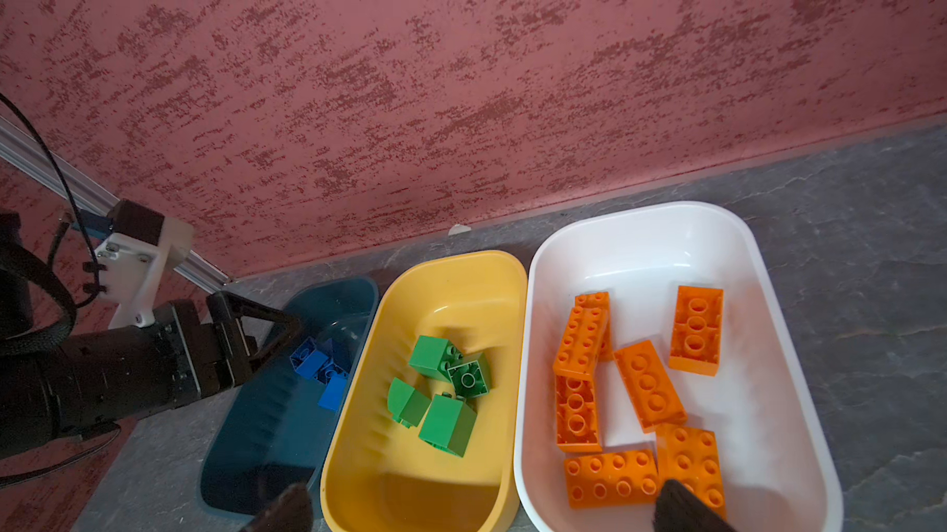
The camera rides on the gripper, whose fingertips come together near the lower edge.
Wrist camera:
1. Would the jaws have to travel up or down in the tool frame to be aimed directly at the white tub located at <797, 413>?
down
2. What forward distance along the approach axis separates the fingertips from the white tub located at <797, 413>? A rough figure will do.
~8 centimeters
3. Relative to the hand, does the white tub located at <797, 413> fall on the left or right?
right
